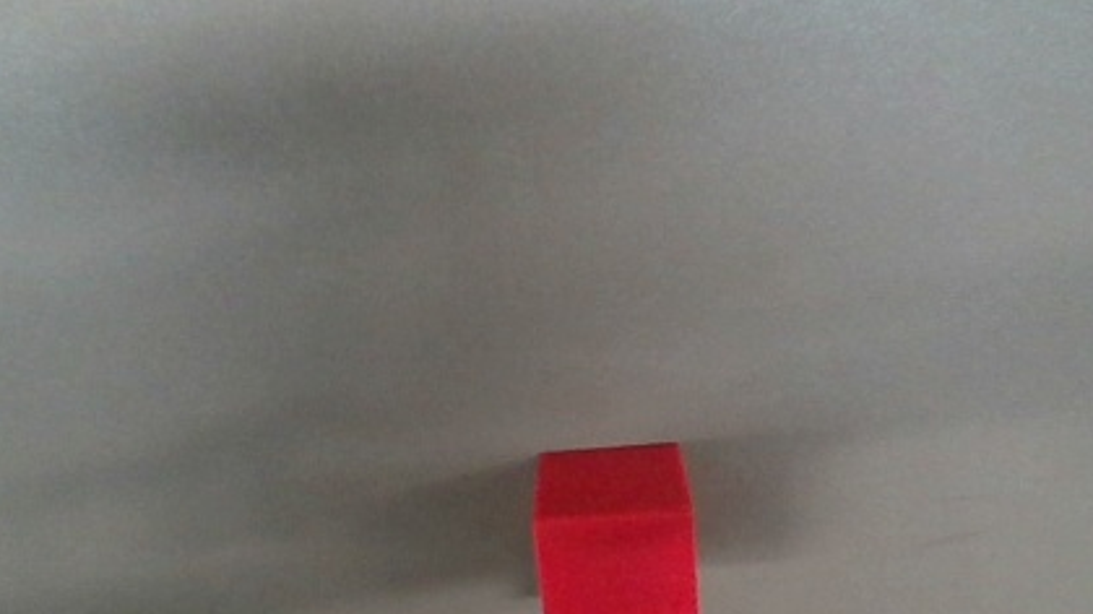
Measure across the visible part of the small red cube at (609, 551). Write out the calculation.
True span ≈ 3.6 cm
Edge pixels: (537, 556), (698, 545)
Span in pixels = √((698 - 537)² + (556 - 545)²) = 161 px
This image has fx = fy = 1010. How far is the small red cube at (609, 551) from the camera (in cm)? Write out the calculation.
Distance from the camera = focal length · true span / span in pixels = 1010 · 3.6 / 161 = 22.6 cm
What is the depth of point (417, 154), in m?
0.225
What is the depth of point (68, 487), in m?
0.256
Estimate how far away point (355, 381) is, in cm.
24.5
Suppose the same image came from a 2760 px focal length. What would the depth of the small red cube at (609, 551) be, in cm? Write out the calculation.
Distance from the camera = focal length · true span / span in pixels = 2760 · 3.6 / 161 = 61.7 cm
